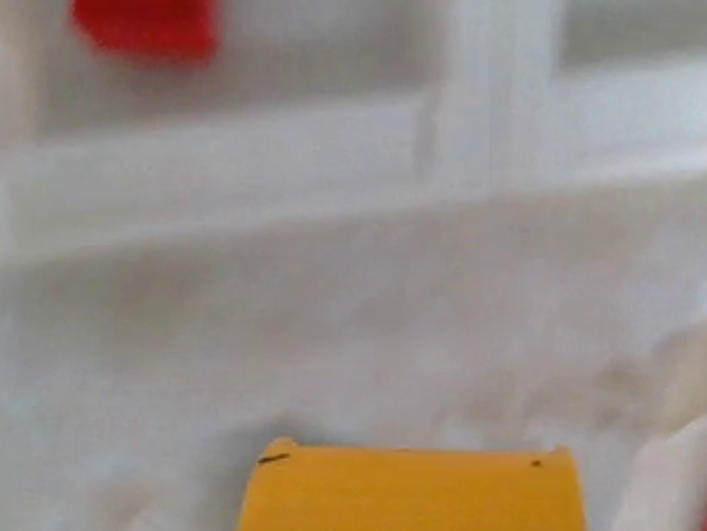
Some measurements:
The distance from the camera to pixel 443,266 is 9.2 inches.
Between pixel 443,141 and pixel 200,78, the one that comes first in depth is pixel 443,141.
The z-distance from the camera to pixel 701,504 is 8.8 inches.
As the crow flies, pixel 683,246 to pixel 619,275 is 0.7 inches.
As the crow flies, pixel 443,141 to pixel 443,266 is 1.9 inches.
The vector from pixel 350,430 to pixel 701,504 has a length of 3.7 inches.
